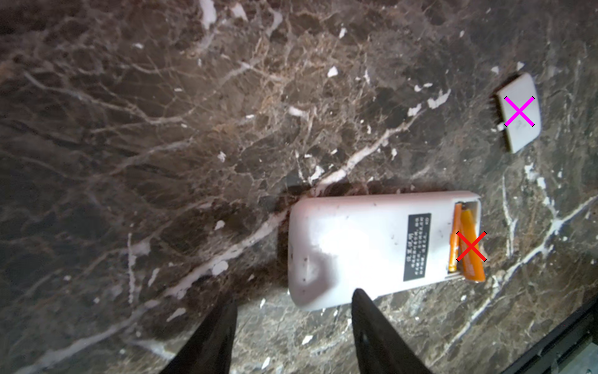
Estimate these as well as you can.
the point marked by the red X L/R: right
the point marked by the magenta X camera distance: 158 mm
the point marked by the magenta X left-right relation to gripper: right
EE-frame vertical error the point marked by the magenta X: 60 mm up
